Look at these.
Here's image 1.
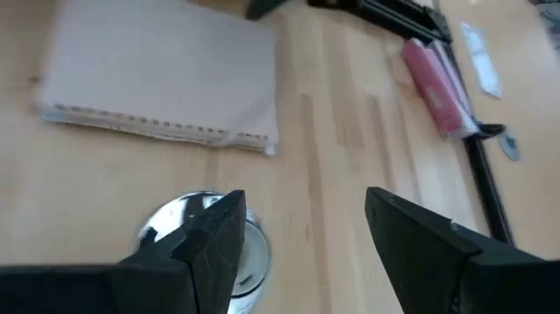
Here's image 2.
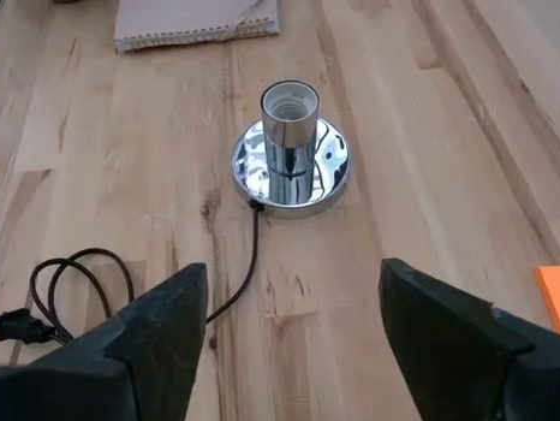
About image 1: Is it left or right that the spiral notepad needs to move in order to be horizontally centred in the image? right
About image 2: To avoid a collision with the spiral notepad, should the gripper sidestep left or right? right
